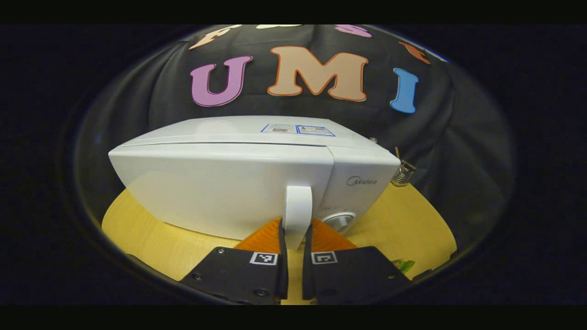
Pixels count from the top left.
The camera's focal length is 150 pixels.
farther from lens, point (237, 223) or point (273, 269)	point (237, 223)
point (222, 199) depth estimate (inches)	5
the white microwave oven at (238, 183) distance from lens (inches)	5
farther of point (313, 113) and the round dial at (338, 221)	point (313, 113)
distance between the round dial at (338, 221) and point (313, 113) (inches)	17
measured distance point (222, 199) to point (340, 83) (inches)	21
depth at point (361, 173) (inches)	5
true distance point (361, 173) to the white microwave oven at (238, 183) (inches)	4
